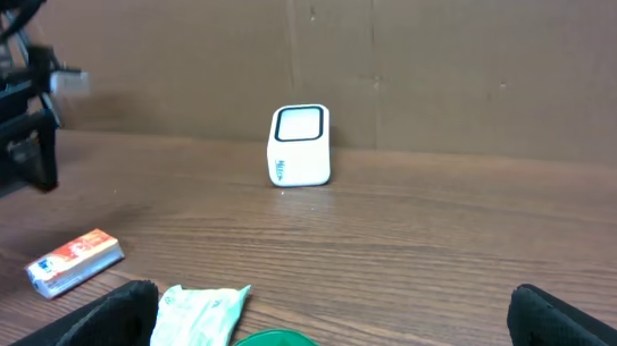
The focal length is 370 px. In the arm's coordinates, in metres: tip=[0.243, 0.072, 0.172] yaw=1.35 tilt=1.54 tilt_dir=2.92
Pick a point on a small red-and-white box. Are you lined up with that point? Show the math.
Small red-and-white box: at (83, 258)
Where the gripper would land if it went straight down: below the image
Error right in the image ≈ -0.273 m
Error up in the image ≈ 0.228 m
Image right, in the arm's axes = (cos(yaw), sin(yaw)) = (cos(1.35), sin(1.35)) = (0.219, 0.976)
Image up, in the arm's axes = (-sin(yaw), cos(yaw)) = (-0.976, 0.219)
Move = error right × image right + error up × image up = -0.273 × (0.219, 0.976) + 0.228 × (-0.976, 0.219) = (-0.282, -0.217) m
Goal = tip + move = (0.243, 0.072) + (-0.282, -0.217) = (-0.039, -0.145) m
Distance to move = √((-0.282)² + (-0.217)²) = 0.356 m
Lined up (within 0.02 m)? 0.356 ≥ 0.02, so no
